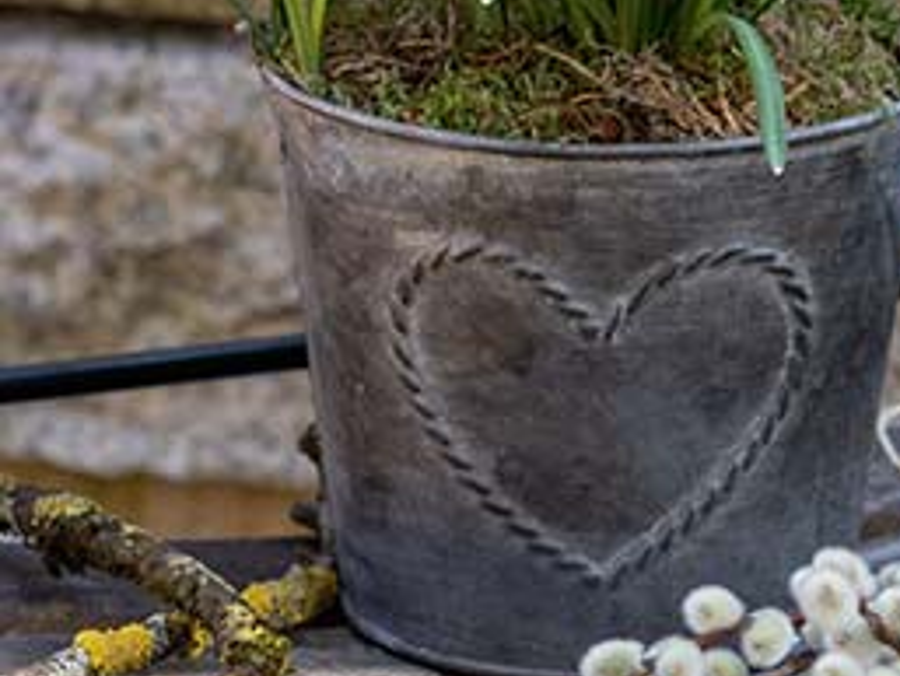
Depth of the metal bucket rim from the viewer? Report lengths in metres. Leave out the unit.
Answer:
1.076
What's the spatial distance between the metal bucket rim at (611, 148) and the green leaf at (761, 85)? Report lengths in metres. Leave out the unit.
Answer:
0.048
how far apart the galvanized metal bucket at (590, 369) and the spot at pixel (414, 85)
Report lengths in metres. Leave out the unit.
Answer:
0.079
How far off is the green leaf at (761, 85) from whoever took this picture? Report lengths in metres. Leave out the unit.
Answer:
1.045
What distance separates the galvanized metal bucket from the camera? Report lengths in metres. Leave out the unit.
Answer:
1.093
